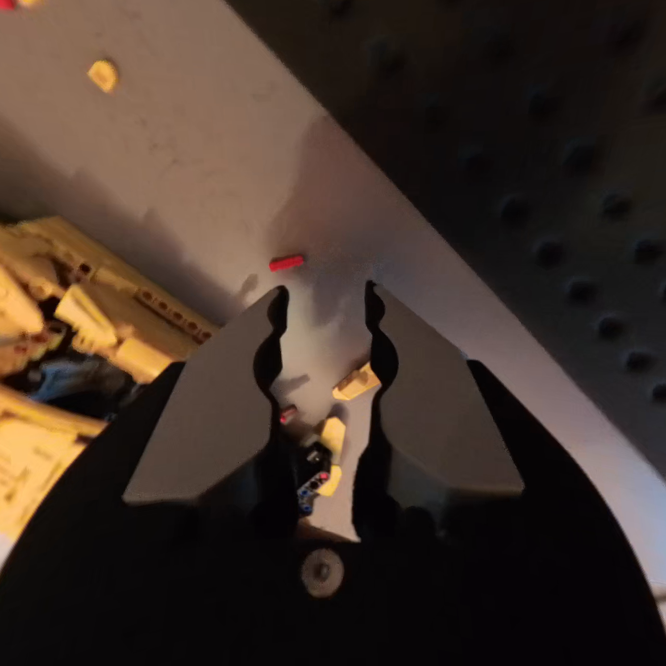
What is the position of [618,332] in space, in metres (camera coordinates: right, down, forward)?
(0.114, 0.000, 0.145)

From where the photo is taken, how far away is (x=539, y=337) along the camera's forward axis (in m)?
0.156

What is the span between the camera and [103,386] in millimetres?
170

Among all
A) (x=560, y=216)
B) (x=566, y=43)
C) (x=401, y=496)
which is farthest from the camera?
(x=560, y=216)

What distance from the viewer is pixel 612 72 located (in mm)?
103

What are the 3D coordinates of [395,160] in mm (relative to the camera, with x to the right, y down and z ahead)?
(22, -61, 126)

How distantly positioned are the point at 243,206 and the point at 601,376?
0.171 meters

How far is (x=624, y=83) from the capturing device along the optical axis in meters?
0.104

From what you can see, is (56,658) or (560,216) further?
(560,216)

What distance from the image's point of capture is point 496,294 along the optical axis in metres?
0.151

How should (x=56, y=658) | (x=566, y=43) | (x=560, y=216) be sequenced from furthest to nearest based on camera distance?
1. (x=560, y=216)
2. (x=566, y=43)
3. (x=56, y=658)

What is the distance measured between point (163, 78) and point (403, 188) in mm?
98

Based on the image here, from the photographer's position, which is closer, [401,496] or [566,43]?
[401,496]

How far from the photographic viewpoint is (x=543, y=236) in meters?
0.130

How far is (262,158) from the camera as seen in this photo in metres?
0.141

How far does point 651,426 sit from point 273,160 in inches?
8.06

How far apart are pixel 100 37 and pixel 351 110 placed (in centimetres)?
9.5

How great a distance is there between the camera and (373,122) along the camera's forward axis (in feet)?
0.393

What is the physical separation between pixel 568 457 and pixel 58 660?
84 millimetres

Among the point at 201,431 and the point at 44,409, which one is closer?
the point at 201,431

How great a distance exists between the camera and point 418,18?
102 millimetres

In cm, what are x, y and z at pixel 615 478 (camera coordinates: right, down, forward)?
(15.9, 8.2, 20.6)

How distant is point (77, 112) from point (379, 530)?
0.256 metres
